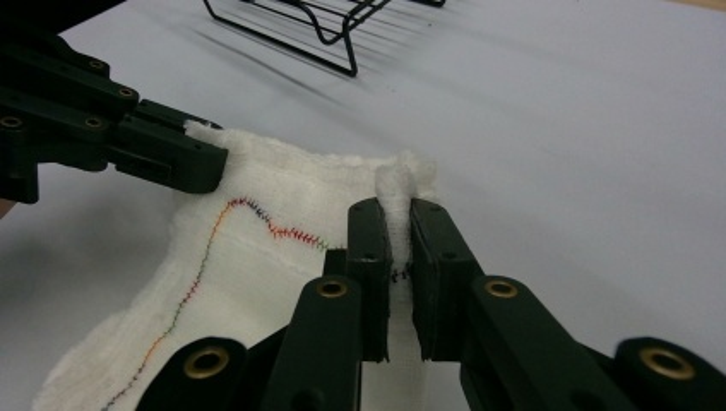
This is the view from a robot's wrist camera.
- the point at [21, 88] distance to camera: 15.0 cm
- range to the point at [680, 96]: 20.4 cm
- line length the point at [463, 291] to the point at [680, 96]: 21.7 cm
